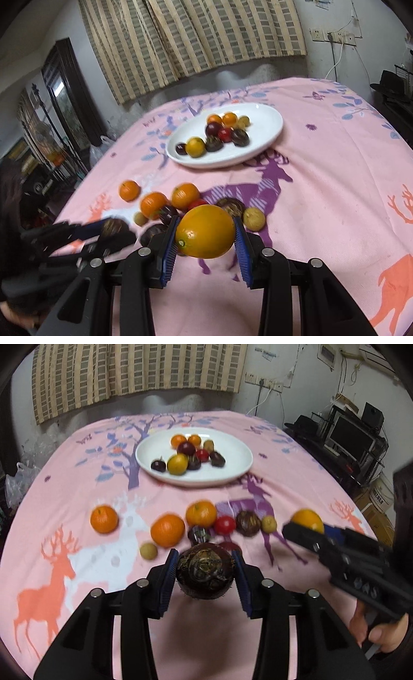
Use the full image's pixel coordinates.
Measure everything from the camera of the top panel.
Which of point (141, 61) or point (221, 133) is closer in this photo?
point (221, 133)

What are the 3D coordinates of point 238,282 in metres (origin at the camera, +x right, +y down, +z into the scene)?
(0.033, 0.116, 0.139)

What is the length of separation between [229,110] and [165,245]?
1.350ft

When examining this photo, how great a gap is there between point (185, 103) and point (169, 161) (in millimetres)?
399

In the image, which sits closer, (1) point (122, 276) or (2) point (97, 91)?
(1) point (122, 276)

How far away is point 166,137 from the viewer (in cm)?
48.2

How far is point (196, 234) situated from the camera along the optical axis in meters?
0.089

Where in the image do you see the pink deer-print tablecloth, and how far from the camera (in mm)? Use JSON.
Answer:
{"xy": [341, 197], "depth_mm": 153}

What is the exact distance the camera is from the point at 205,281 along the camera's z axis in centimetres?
15.1

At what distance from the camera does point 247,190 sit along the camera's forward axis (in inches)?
8.84

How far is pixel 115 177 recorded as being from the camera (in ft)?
1.313

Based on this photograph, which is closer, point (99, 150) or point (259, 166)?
point (259, 166)

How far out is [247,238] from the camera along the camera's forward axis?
8.8cm

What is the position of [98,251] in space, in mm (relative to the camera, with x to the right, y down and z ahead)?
(-87, 65, 100)

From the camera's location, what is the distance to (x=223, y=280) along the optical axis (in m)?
0.147

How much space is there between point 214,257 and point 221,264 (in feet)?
0.285

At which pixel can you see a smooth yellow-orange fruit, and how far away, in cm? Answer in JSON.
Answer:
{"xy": [205, 232], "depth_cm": 9.0}

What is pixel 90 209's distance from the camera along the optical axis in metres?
0.325

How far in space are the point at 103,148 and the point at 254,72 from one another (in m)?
1.284
